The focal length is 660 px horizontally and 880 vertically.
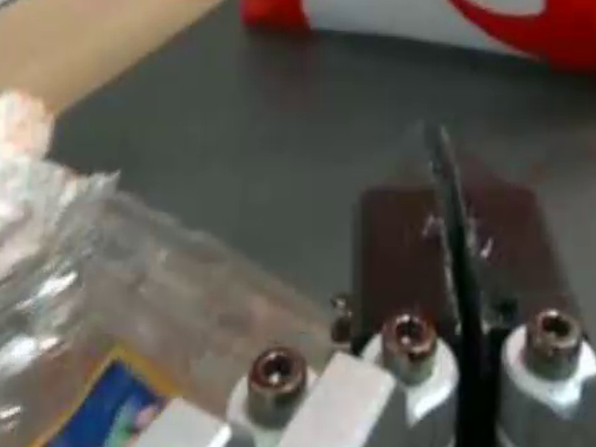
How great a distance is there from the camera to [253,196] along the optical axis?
26.1cm

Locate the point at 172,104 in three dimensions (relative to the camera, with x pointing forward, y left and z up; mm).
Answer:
(339, 62, 45)

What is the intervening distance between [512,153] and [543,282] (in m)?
0.140

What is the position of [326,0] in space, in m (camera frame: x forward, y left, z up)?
(0.314, -0.014, 0.081)

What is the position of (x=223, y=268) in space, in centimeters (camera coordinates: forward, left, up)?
(23.0, 2.5, -1.1)

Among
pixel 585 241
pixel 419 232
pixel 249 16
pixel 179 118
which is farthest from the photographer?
pixel 249 16

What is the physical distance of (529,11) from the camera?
0.230m

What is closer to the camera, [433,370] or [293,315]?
[433,370]

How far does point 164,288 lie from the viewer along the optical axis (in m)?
0.231

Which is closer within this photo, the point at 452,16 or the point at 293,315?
the point at 293,315

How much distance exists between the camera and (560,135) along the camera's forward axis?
231 mm

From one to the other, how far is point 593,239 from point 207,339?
12.6cm

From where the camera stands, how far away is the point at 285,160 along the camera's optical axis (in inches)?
10.68

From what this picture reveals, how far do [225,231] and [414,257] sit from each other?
0.149 meters

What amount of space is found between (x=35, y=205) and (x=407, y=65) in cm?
16.3

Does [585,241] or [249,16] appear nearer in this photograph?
[585,241]

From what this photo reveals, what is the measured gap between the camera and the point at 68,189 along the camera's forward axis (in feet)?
0.862

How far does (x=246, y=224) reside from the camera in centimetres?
24.9

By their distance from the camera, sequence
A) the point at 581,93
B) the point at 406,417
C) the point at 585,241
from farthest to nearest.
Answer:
the point at 581,93, the point at 585,241, the point at 406,417

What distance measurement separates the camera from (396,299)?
100mm

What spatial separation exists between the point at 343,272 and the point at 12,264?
127mm

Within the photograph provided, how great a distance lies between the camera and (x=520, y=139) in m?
0.237
